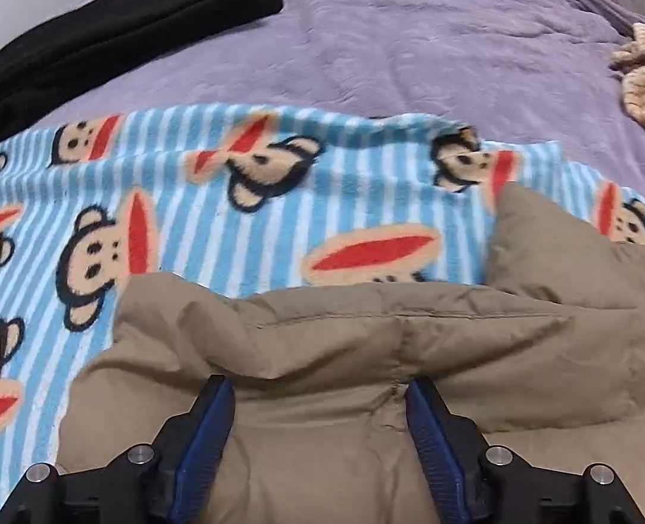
(1) Out of the spot at pixel (502,24) and the spot at pixel (316,158), which one is the farther away? Return JSON.
Solution: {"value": "spot at pixel (502,24)"}
(2) Say which is nearer to the lens: the spot at pixel (371,133) or the spot at pixel (156,264). Return JSON.
Solution: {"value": "spot at pixel (156,264)"}
(3) Find the depth of the spot at pixel (546,191). I need it in centimeters. Round it. Return JSON.
Solution: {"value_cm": 23}
(4) What distance is the spot at pixel (251,214) from the camera at? I need it in centimeters. Round it. Return JSON.
Solution: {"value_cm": 19}
(5) Give an estimate of the distance between the spot at pixel (200,473) and the spot at pixel (371,133). I need it in centimeters. Round it. Return JSON.
Solution: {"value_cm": 21}
(6) From the camera, how far is the spot at pixel (200,473)? I need it in centimeters. Round it. Return JSON.
Solution: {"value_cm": 8}
(7) Estimate the true distance between the spot at pixel (251,214) and the spot at pixel (546,191). I need it in centimeters. Round it. Return JSON.
Solution: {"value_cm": 20}
